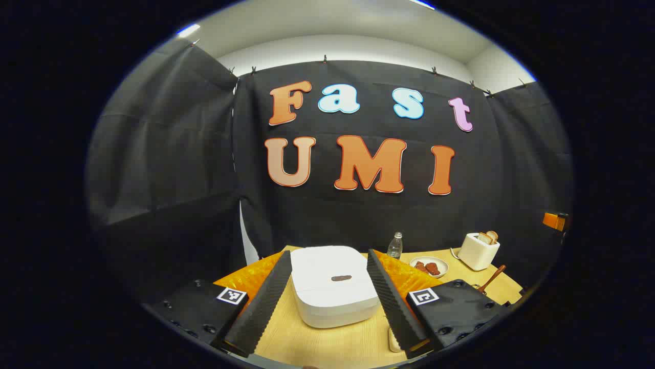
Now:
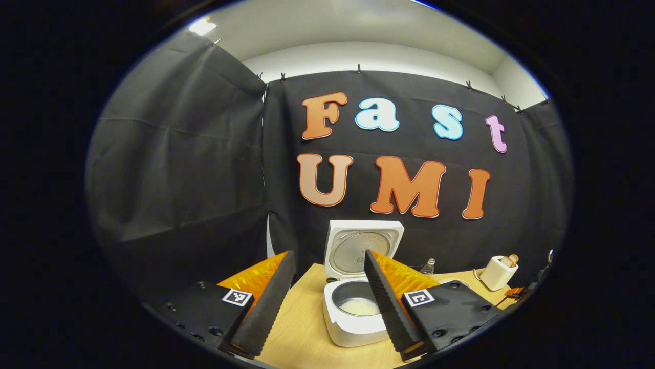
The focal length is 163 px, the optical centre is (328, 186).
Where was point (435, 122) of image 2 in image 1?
[395, 103]
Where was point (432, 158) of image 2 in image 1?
[392, 136]
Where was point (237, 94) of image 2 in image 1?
[210, 87]
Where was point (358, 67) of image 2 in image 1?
[324, 58]
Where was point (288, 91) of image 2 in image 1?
[258, 83]
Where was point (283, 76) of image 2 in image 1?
[254, 69]
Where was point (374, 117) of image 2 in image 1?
[336, 101]
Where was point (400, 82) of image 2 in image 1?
[363, 69]
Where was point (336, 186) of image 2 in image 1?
[301, 166]
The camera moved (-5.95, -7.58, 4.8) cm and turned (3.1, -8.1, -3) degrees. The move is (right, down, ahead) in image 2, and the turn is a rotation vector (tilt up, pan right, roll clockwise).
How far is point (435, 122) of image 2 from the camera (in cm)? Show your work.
Match in image 1: (395, 103)
Lens distortion: too large to triangulate
Estimated depth ≈ 66.2 cm
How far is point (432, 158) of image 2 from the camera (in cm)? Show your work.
Match in image 1: (392, 136)
Lens distortion: too large to triangulate
Estimated depth ≈ 68.1 cm
